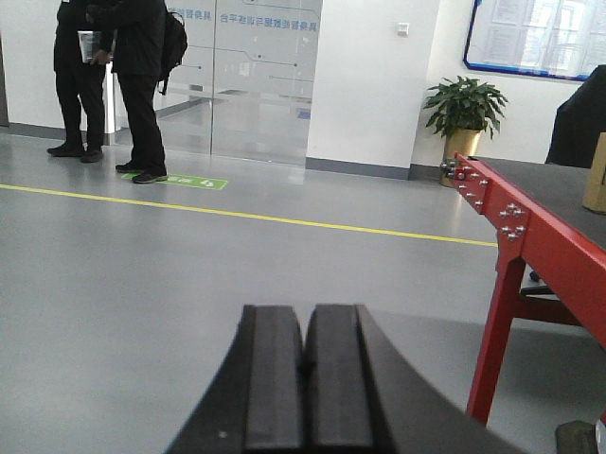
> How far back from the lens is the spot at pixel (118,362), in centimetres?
151.0 centimetres
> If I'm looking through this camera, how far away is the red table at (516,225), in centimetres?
96.5 centimetres
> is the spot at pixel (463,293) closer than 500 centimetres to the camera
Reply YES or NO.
YES
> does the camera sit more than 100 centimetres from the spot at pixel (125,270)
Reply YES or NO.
YES
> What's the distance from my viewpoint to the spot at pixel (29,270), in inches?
78.9 inches
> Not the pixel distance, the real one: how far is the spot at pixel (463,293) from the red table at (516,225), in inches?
52.3 inches
